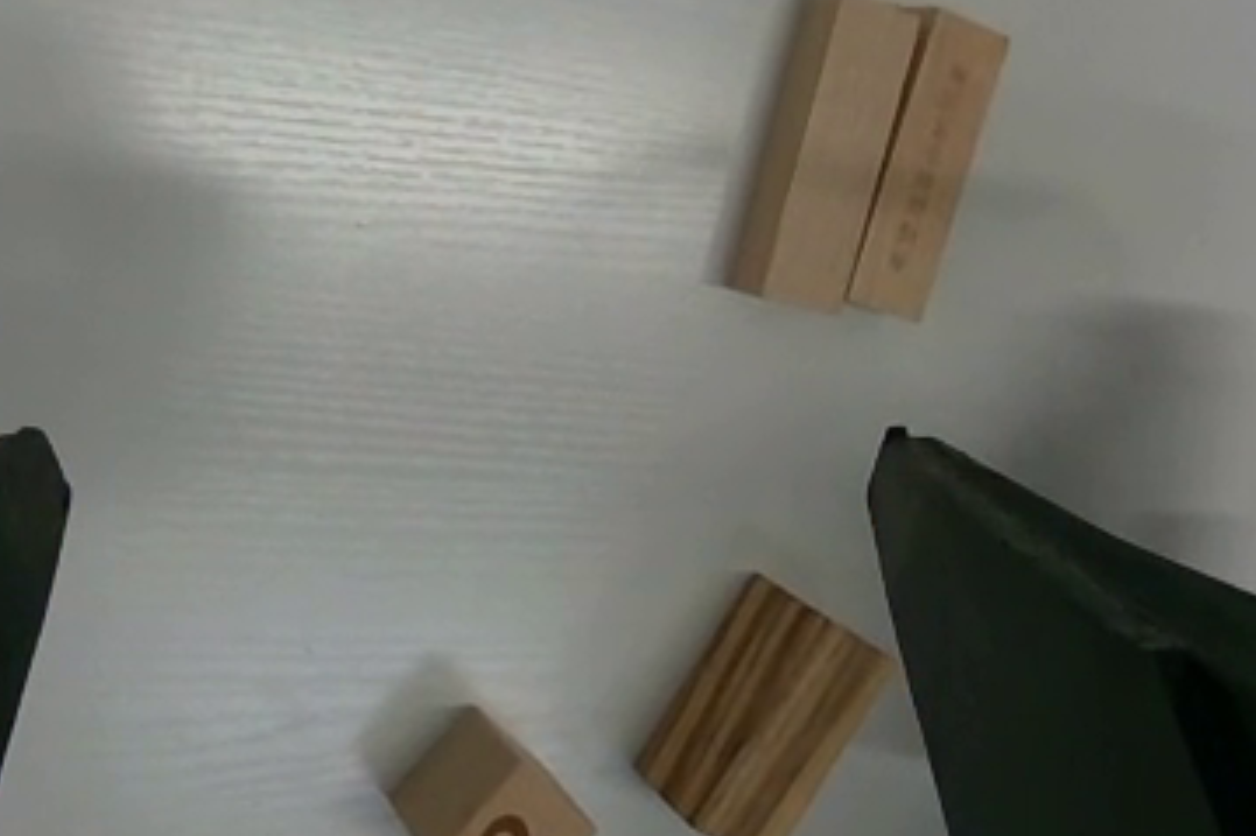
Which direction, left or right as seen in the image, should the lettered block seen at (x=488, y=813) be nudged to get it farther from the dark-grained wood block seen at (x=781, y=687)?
left
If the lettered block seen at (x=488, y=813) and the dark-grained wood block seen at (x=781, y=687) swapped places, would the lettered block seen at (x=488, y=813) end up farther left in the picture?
no
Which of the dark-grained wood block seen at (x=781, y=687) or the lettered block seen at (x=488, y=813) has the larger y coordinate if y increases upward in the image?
the dark-grained wood block
